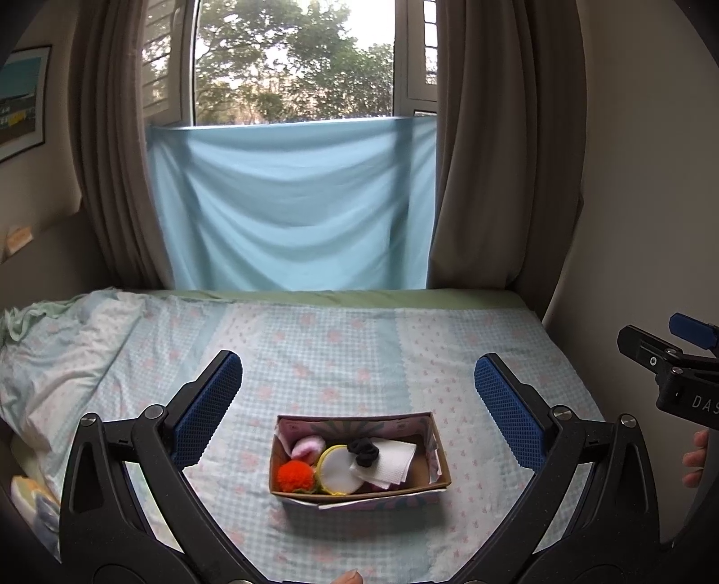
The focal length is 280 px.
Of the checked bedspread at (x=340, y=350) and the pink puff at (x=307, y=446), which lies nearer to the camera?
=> The pink puff.
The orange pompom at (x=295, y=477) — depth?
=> 39 cm or so.
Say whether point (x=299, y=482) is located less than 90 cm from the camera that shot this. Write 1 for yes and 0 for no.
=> 1
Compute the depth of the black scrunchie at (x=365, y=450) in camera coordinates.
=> Close to 44 cm.
